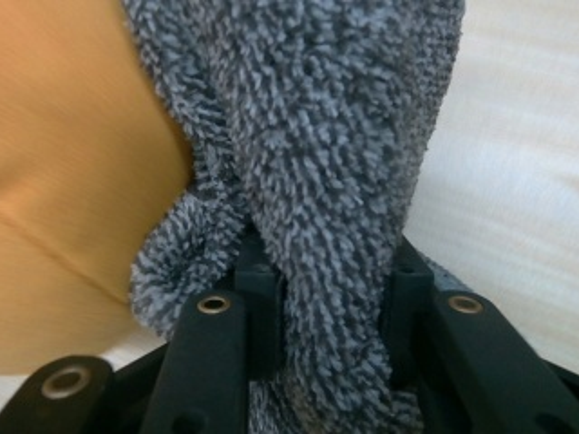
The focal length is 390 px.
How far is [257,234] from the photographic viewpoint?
0.291ft

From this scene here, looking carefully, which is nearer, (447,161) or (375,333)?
(375,333)

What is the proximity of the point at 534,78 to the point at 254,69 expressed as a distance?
0.12 m

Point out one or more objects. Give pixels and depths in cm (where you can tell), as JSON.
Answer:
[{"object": "orange plush toy", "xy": [17, 181]}, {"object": "grey cloth", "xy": [333, 163], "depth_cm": 7.0}]

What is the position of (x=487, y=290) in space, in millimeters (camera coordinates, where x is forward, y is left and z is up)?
(125, -63, -23)

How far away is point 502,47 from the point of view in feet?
0.49

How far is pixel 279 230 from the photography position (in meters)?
0.07

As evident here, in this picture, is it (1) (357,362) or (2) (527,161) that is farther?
(2) (527,161)

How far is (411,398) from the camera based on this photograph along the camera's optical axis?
0.07m

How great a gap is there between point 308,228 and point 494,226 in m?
0.09

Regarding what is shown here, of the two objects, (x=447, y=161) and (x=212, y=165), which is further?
(x=447, y=161)

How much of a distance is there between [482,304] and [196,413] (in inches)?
2.08

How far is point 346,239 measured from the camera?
7.2 cm

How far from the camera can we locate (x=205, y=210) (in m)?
0.09

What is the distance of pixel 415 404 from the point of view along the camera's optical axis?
7.5 cm

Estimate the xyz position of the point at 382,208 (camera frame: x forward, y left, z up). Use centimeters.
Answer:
(7.3, -1.7, 0.2)

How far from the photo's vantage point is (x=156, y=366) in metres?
0.07

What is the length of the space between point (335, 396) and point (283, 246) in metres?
0.03
